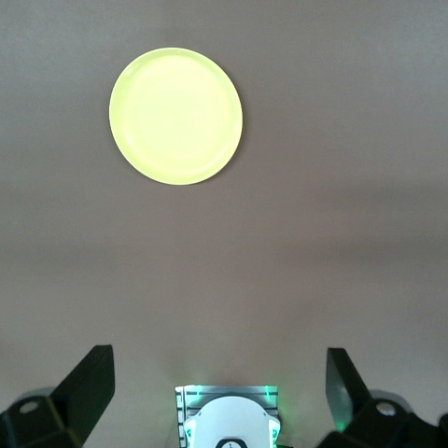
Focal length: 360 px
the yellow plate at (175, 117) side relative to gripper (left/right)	Left
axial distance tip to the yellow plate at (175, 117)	37.2 cm
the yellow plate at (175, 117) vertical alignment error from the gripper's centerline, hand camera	Up 17.2 cm
